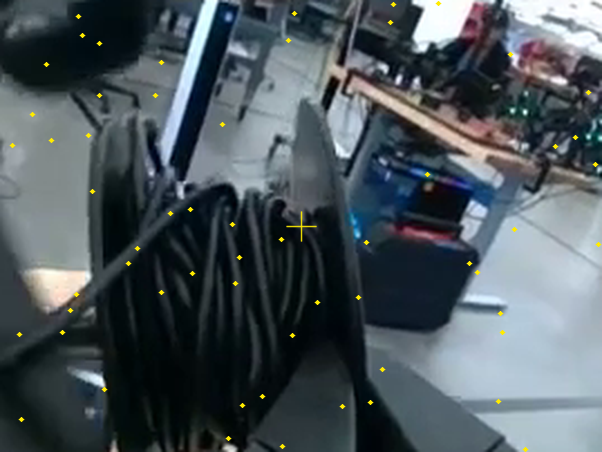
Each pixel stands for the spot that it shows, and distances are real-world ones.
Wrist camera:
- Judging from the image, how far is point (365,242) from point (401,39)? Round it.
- 135 cm
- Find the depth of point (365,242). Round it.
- 283 cm
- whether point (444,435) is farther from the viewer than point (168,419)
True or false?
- false
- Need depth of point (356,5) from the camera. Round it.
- 360 cm
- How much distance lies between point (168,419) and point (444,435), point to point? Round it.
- 5 cm
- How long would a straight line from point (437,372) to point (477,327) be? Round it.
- 60 cm
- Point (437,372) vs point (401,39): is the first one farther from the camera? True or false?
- false
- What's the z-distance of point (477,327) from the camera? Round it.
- 319 cm
